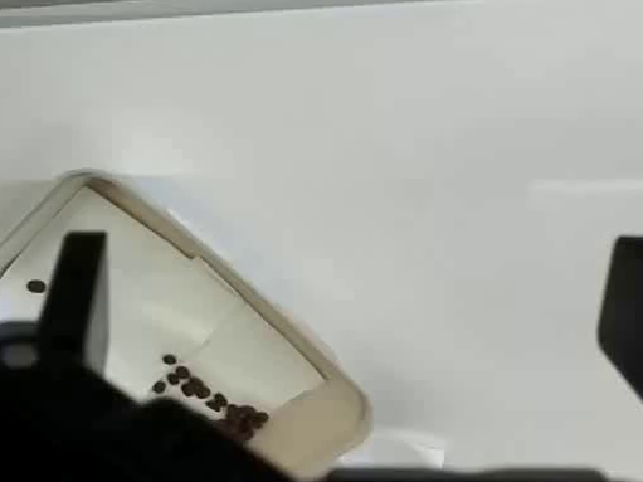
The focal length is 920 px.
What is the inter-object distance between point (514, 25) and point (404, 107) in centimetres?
6.9

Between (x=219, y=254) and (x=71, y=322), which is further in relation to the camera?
(x=219, y=254)

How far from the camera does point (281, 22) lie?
48.6 centimetres

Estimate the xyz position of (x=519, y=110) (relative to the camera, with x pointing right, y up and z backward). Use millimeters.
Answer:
(104, 71, -513)

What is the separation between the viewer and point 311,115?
0.512m

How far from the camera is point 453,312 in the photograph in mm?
578

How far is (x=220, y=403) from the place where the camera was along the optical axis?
0.607 metres

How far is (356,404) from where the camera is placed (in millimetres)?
599

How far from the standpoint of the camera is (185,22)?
484 millimetres

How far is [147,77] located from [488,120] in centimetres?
18.7

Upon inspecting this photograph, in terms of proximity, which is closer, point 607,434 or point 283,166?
point 283,166

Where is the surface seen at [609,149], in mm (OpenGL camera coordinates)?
(152, 50, -524)

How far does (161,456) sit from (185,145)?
1.451ft

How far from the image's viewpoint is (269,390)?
605 millimetres

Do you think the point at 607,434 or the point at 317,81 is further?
the point at 607,434

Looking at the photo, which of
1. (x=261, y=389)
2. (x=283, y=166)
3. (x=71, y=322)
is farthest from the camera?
(x=261, y=389)

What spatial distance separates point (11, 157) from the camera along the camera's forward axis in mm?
522

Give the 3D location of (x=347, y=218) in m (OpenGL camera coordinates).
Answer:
(0.014, 0.014, -0.546)

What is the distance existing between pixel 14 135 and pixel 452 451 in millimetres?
347

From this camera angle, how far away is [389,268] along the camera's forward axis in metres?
0.564

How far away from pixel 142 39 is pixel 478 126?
0.189 meters

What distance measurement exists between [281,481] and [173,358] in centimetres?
50.8

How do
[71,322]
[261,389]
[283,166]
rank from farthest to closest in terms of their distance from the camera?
[261,389] > [283,166] > [71,322]
